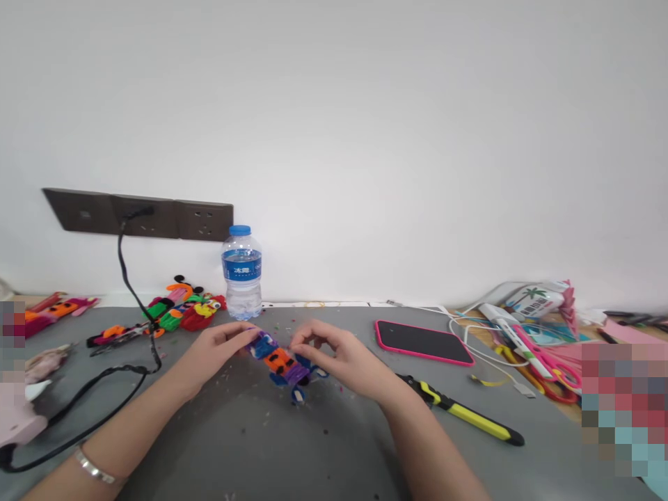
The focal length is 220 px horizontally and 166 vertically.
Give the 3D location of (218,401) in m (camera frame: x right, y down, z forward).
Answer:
(-0.142, 0.249, 0.242)

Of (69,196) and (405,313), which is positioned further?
(405,313)

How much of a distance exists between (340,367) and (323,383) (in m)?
0.10

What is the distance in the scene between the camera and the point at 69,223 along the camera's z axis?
0.24 m

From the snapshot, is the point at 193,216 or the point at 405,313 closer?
the point at 193,216

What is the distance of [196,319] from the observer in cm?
32.0

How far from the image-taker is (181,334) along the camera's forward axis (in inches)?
12.28

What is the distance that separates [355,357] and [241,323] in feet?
0.49

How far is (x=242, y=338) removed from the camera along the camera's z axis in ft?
0.78

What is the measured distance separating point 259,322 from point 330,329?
0.18 m

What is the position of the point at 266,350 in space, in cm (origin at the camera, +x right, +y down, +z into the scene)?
(-7.9, 15.4, 24.0)

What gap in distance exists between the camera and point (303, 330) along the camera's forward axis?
0.27 meters

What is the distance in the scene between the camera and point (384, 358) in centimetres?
37.4

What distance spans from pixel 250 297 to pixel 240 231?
15.6 cm

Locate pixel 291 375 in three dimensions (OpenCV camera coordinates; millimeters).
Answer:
(-49, 184, 235)

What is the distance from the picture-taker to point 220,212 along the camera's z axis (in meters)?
0.29

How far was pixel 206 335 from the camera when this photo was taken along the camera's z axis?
241 millimetres

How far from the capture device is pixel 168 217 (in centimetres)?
28.1

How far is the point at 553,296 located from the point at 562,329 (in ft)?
0.43

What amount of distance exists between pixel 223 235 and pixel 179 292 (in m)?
0.18
